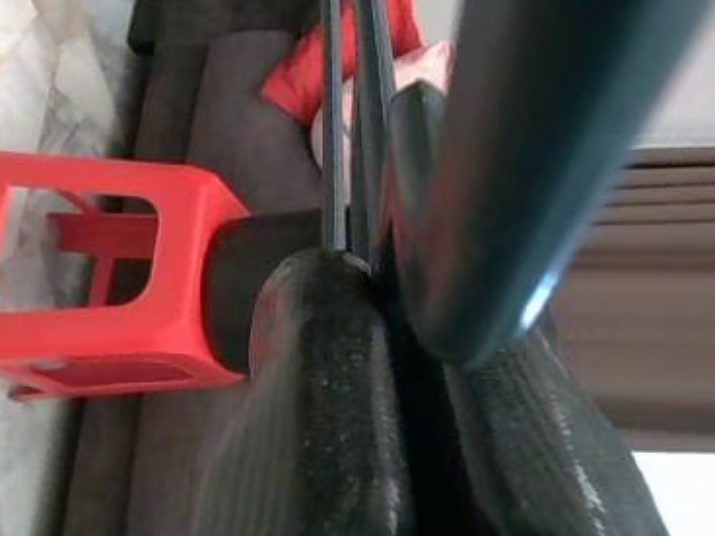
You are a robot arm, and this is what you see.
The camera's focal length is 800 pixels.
Seen from the camera, the spot at (605, 187) lies at a depth of 6.2 cm.
The estimated depth of the spot at (179, 309) from the camera is 88.9 cm.
From the viewpoint of this photo, the spot at (420, 449) is 6.7 cm away.
A string stretched from the spot at (179, 309) to the spot at (2, 257) would measure 45.5 cm.
